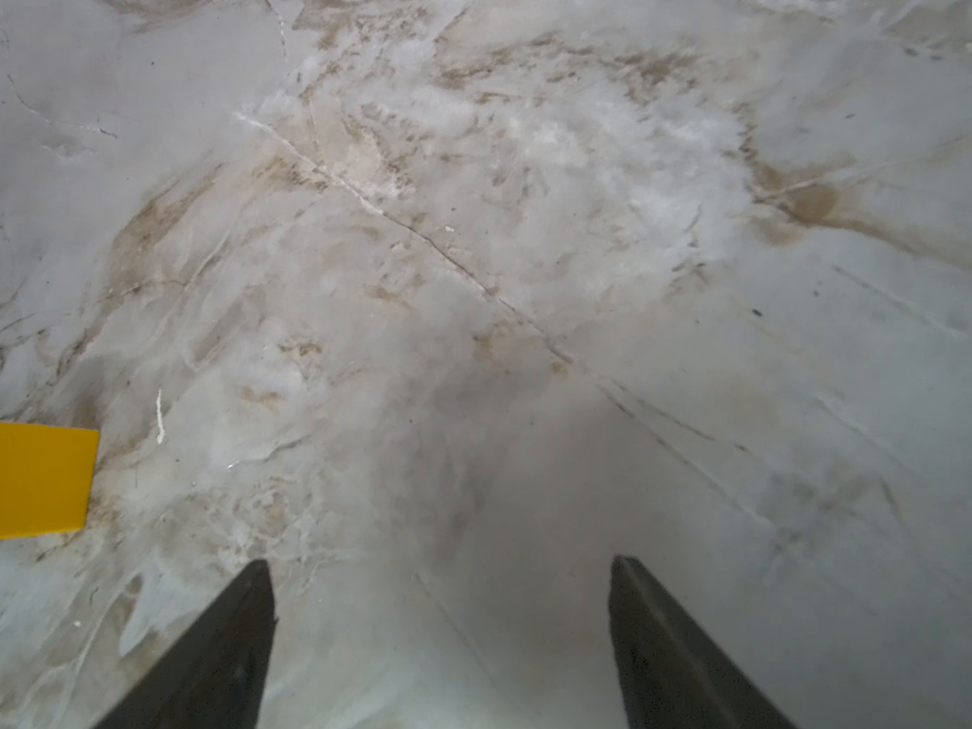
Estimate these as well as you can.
Prompt: Which way is the yellow brick @ x=9, y=485 from the gripper, left or right?
Response: left

Prompt: What's the forward offset of the yellow brick @ x=9, y=485 from the fingertips along the tool axis?
Response: 4.2 cm

